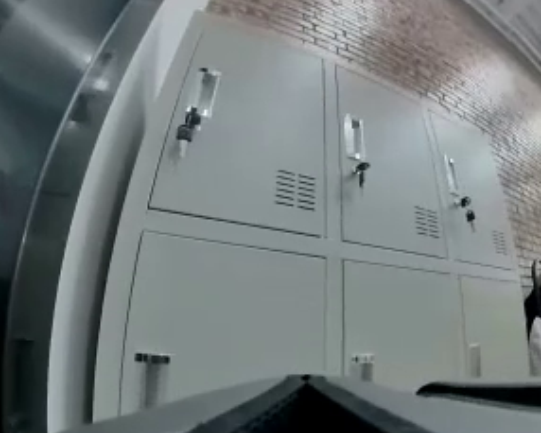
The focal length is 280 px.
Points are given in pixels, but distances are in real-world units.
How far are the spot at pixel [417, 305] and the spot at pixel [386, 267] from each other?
0.090 m
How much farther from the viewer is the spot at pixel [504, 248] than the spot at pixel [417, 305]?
0.153 m
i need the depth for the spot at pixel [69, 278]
0.243 m
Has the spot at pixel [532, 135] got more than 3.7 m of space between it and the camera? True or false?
false
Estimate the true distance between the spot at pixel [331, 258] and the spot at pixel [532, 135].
3.110 m
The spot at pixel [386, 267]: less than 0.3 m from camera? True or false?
false
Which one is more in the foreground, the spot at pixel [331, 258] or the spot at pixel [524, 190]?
the spot at pixel [331, 258]
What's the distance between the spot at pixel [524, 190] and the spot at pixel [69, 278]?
2.497 m
